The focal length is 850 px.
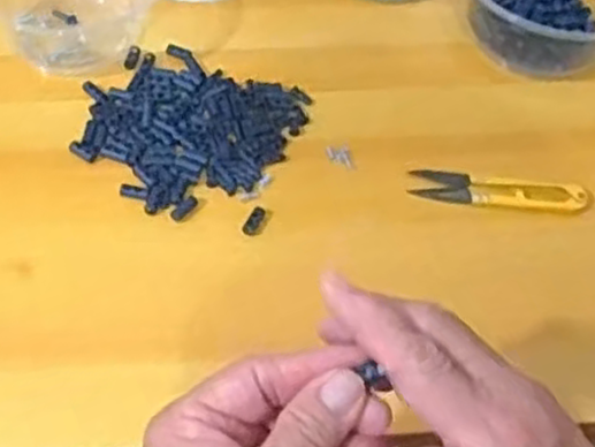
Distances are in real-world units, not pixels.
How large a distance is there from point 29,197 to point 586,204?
0.335 m

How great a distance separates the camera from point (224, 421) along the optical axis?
29.4 cm

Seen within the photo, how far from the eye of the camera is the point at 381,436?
0.300 m

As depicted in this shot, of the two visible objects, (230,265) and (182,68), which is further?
(182,68)

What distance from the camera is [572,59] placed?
59.5 cm

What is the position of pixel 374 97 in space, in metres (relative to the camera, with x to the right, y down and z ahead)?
(0.051, -0.085, 0.578)

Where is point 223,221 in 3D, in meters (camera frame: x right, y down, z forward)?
(-0.044, -0.001, 0.499)

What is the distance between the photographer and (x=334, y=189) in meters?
0.520

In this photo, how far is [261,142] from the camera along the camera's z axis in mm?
538

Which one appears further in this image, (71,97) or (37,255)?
(71,97)

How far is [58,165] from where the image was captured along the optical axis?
1.662 feet

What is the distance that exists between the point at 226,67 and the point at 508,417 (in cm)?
35.6

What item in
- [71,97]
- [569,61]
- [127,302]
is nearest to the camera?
[127,302]

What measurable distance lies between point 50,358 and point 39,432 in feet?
0.131

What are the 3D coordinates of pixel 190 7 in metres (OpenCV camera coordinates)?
(-0.078, -0.158, 0.606)

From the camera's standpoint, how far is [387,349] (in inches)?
11.52

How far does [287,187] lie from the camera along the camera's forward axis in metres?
0.518

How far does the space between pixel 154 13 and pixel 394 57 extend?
0.173 metres

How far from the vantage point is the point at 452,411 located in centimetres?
28.4

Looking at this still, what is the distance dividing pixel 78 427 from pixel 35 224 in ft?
0.412

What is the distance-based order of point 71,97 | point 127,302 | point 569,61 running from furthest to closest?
point 569,61 → point 71,97 → point 127,302

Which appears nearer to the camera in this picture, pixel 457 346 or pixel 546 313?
pixel 457 346

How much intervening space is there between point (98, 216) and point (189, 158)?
69 mm
